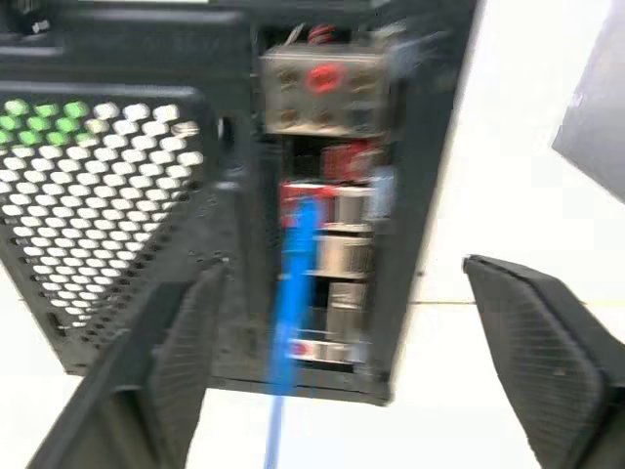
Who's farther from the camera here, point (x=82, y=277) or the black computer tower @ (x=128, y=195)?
Point (x=82, y=277) is more distant.
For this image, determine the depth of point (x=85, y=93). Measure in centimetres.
Roughly 12.9 centimetres from the viewpoint.
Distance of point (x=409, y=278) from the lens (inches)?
6.7 inches, roughly.
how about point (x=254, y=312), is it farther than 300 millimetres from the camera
no
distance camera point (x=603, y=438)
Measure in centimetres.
Point (x=603, y=438) sits about 6.2 centimetres away.
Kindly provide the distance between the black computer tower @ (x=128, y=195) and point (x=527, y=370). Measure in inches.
Straight line: 5.7 inches.
